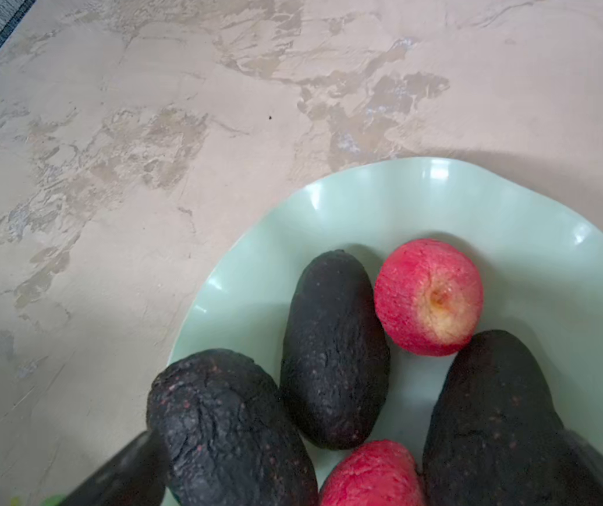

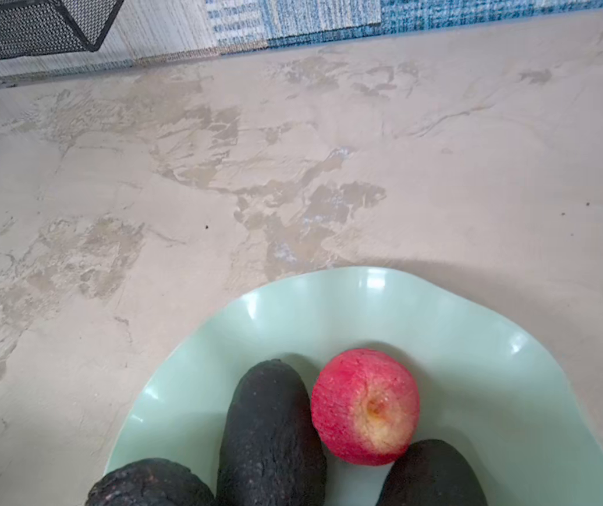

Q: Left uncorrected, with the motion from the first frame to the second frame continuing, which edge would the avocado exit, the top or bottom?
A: Bottom
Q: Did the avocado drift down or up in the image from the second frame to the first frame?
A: Up
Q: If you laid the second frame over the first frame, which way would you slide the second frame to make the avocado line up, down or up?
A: Up
